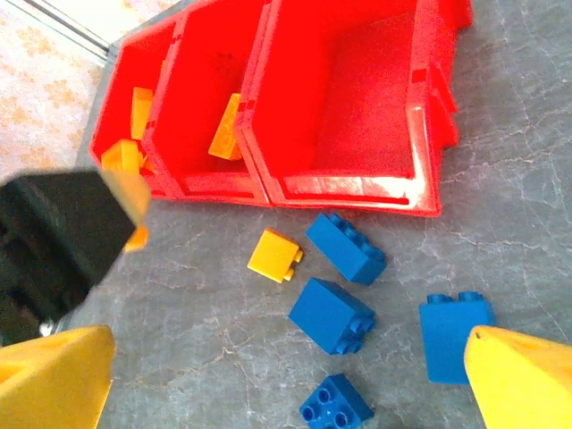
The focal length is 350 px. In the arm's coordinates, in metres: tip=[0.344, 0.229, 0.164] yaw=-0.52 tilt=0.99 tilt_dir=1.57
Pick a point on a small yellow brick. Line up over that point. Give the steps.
Small yellow brick: at (274, 253)
Where the gripper would land: (425, 342)
Gap right in the image ≈ -0.105 m
Gap up in the image ≈ 0.063 m
Image right, in the arm's axes = (cos(yaw), sin(yaw)) = (cos(-0.52), sin(-0.52)) = (0.868, -0.497)
Image up, in the arm's axes = (-sin(yaw), cos(yaw)) = (0.497, 0.868)
Move = gap right × image right + gap up × image up = -0.105 × (0.868, -0.497) + 0.063 × (0.497, 0.868) = (-0.060, 0.107) m
New position = tip + move = (0.344, 0.229) + (-0.060, 0.107) = (0.284, 0.336) m
Distance to move = √((-0.060)² + 0.107²) = 0.123 m
Lined up already (within 0.02 m)? 0.123 ≥ 0.02, so no
